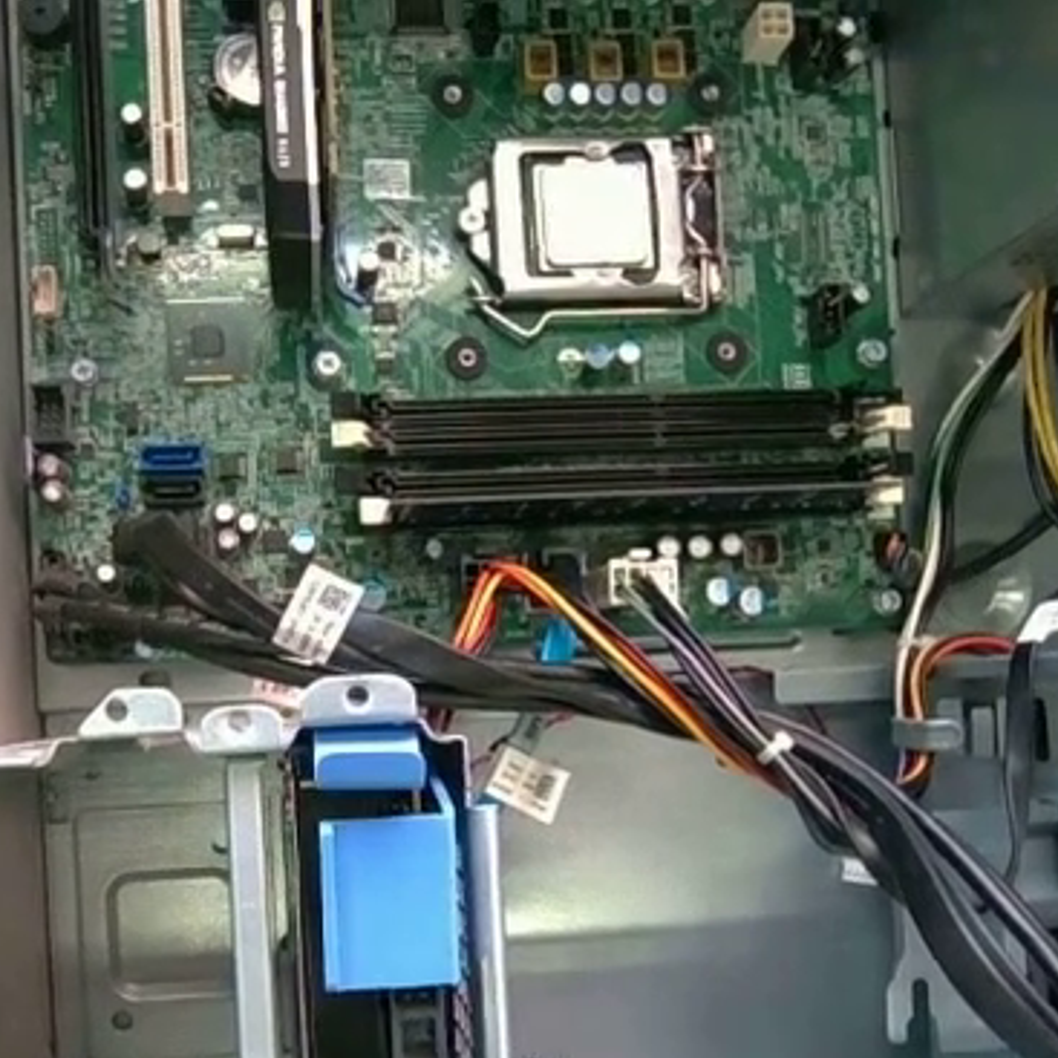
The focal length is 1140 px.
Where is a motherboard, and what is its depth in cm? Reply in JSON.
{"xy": [422, 286], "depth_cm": 31.8}
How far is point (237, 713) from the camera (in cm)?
17.4
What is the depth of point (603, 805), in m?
0.34
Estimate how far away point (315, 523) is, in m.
0.31
